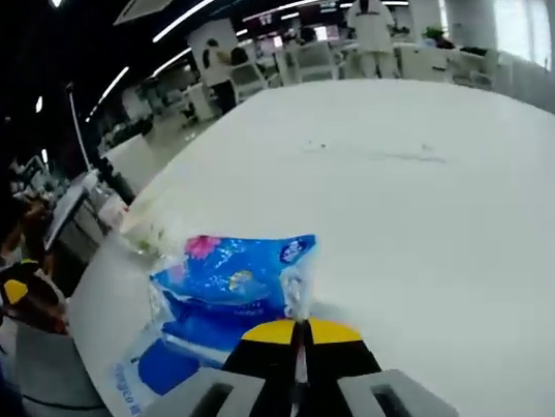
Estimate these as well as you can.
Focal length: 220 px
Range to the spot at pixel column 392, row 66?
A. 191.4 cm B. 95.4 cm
A.
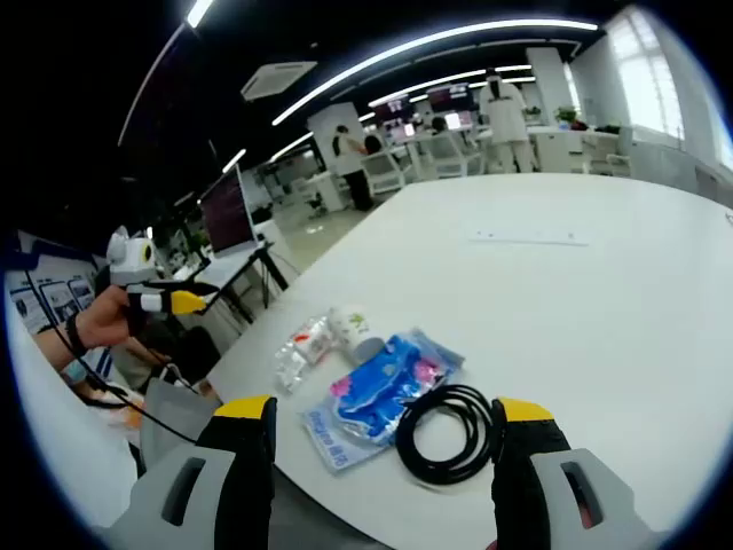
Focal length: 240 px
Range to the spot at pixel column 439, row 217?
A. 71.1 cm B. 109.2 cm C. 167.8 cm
A.
